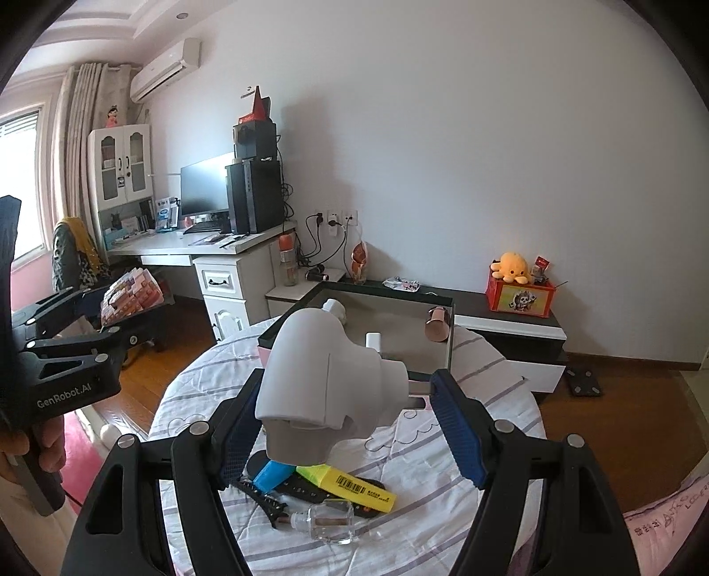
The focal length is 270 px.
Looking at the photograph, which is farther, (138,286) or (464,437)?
(138,286)

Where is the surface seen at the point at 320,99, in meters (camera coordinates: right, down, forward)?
(-0.153, -1.094, 1.162)

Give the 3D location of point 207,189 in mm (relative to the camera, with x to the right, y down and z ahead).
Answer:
(-873, -702, 1422)

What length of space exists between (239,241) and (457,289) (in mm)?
1119

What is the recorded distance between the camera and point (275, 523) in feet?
0.629

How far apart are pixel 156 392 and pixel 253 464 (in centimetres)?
144.4

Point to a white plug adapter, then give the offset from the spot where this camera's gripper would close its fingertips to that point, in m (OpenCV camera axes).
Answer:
(328, 386), offset (-0.007, -0.011, -0.047)

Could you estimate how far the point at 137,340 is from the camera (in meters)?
0.116

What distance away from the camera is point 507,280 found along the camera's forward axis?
1080 millimetres

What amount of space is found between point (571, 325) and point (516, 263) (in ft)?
2.215

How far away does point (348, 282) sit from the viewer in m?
1.489

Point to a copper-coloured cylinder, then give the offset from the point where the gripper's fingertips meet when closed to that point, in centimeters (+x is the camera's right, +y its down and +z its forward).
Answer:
(437, 324), offset (15.0, -0.1, 32.0)

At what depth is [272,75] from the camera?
1.153 m

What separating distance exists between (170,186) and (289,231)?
1255 millimetres

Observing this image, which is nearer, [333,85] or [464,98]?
[464,98]

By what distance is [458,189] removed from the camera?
1173 millimetres

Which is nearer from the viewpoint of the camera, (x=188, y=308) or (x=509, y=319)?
(x=509, y=319)

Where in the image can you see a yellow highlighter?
[350, 485]

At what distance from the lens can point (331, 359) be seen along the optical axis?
0.088 meters

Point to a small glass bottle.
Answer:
[333, 519]

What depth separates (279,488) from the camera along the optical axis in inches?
8.85
